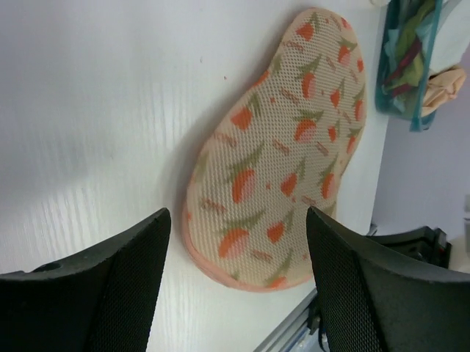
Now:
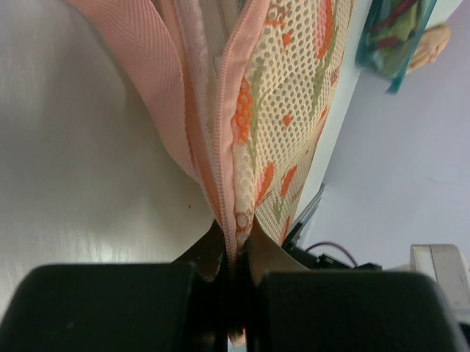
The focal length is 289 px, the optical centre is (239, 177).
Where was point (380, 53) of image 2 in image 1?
[397, 99]
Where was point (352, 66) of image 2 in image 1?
[376, 114]
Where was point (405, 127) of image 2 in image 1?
[447, 161]
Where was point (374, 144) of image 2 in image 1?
[420, 181]
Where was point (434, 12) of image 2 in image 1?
[439, 59]
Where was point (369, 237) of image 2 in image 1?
hidden
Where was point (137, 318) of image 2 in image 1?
on the gripper
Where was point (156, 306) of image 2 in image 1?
on the gripper
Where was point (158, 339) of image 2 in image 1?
on the gripper
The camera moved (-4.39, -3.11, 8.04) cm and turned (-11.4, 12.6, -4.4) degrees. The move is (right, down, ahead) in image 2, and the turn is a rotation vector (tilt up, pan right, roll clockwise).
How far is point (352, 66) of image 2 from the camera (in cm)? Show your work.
In image 1: (376, 114)
Lens distortion: small
With the camera's turn undone = (376, 114) rotated by (11.4, -12.6, 4.4) degrees = (316, 66)
Shift in x = 316 − 352 = -36 px
Pixels from centre = 316 − 239 = 77 px
Depth = (focal length × move right − pixels from centre × move ahead) ÷ shift = (289 × (-4.39) − 77 × 8.04) ÷ (-36) = (-1268.71 − 619.08) ÷ (-36) = -1887.79 ÷ (-36) = 52.4 cm
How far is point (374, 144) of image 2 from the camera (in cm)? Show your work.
In image 1: (420, 181)
Lens distortion: small
With the camera's turn undone = (420, 181) rotated by (11.4, -12.6, 4.4) degrees = (344, 136)
Shift in x = 344 − 374 = -30 px
Pixels from centre = 344 − 239 = 105 px
Depth = (focal length × move right − pixels from centre × move ahead) ÷ shift = (289 × (-4.39) − 105 × 8.04) ÷ (-30) = (-1268.71 − 844.2) ÷ (-30) = -2112.91 ÷ (-30) = 70.4 cm
